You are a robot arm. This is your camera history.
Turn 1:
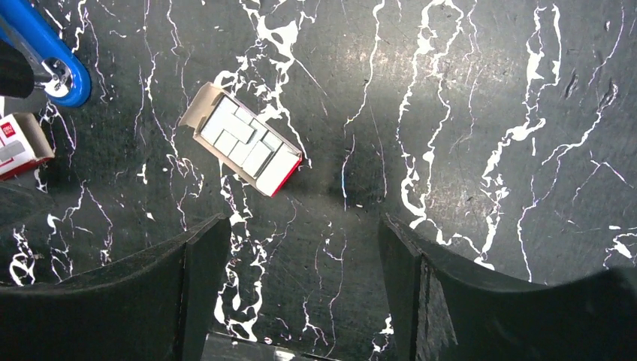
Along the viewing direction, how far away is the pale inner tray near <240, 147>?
22.8 centimeters
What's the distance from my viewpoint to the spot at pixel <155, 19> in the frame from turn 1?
22.4 centimeters
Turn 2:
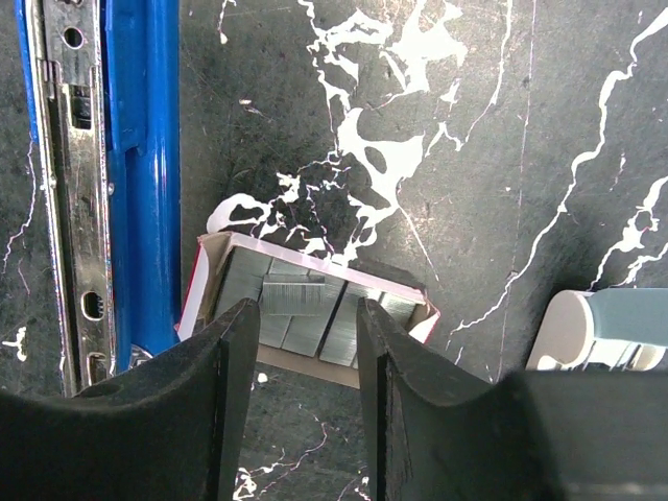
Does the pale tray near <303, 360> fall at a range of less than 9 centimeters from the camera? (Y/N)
N
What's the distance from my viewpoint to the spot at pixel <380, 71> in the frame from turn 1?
20.8 centimeters
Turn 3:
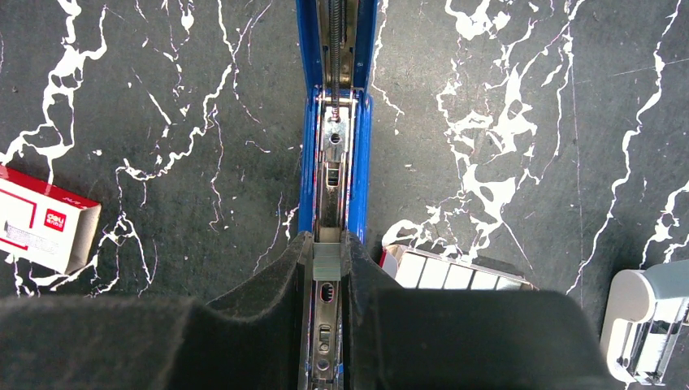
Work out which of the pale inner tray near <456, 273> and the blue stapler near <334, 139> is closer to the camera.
the blue stapler
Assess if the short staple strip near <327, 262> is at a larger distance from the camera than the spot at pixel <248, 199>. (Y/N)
N
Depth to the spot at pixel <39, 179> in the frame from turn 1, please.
27.4 centimeters
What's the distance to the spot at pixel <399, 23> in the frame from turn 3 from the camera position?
16.4 centimeters
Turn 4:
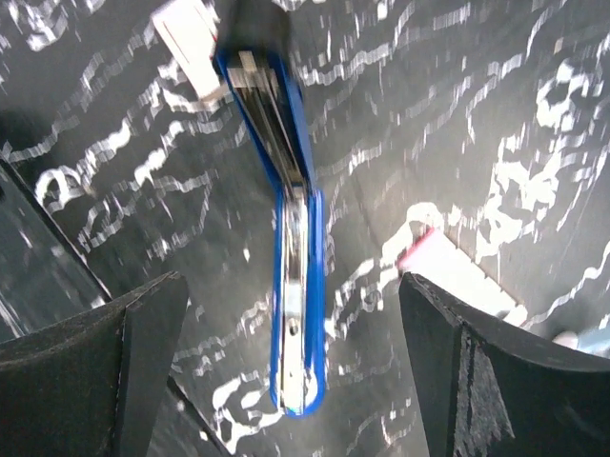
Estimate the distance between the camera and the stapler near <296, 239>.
27.0 centimeters
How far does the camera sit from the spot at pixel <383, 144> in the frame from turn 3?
17.6 centimeters
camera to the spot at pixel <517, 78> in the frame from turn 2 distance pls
13.3 centimeters
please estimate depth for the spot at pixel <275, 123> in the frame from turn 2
13.6 centimeters
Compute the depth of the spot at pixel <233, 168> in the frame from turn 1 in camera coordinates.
22.8 centimeters
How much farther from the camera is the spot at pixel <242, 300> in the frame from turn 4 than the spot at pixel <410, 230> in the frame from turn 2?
13.8 centimeters
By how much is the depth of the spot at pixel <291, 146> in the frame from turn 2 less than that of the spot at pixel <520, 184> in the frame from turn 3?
3.9 centimeters
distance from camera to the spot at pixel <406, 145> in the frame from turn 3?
17.6 centimeters
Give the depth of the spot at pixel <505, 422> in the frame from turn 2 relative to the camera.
3.7 centimeters
